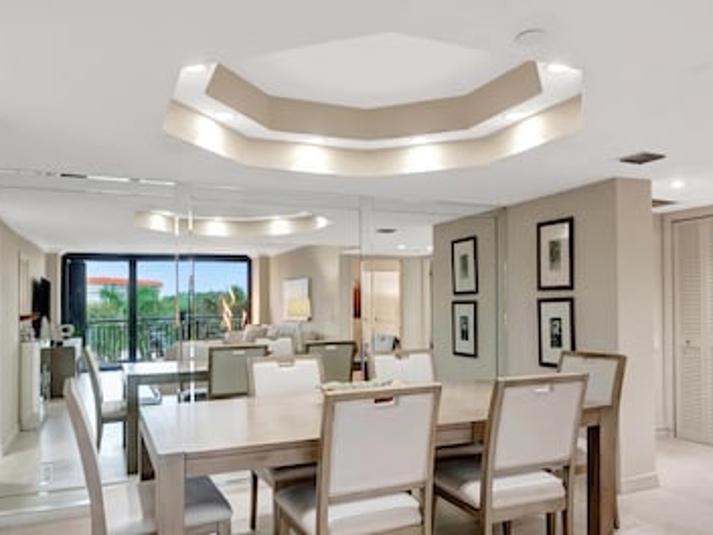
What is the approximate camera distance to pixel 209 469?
216 cm

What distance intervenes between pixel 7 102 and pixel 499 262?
3.82 metres

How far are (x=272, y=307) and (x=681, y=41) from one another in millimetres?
3418

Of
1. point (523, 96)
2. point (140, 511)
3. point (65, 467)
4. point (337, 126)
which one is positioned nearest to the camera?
point (140, 511)

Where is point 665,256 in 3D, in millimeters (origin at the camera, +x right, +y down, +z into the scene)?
(3056, -99, 5635)

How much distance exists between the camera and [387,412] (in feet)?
7.35

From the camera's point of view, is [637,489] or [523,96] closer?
[523,96]

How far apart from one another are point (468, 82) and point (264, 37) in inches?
64.3

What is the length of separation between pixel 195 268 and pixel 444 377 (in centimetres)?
257

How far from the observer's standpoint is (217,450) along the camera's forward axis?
216 centimetres

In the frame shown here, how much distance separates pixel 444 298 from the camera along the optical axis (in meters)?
5.41

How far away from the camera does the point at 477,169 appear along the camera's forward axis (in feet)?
12.2

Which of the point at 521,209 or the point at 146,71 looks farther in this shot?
the point at 521,209

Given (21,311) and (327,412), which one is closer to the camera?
(327,412)

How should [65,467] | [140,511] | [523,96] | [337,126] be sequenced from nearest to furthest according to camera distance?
[140,511] < [523,96] < [337,126] < [65,467]

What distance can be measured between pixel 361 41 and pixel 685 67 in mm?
1317

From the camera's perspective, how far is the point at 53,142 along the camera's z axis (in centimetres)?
307

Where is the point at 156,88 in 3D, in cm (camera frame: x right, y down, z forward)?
(-79, -70, 231)

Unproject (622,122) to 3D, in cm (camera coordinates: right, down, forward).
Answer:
(128, -69, 277)

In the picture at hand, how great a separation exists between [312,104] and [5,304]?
2.93 meters

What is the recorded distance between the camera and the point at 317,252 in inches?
197

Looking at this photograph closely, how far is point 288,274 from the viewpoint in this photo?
4.79 m

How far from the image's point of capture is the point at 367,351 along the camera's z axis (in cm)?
489
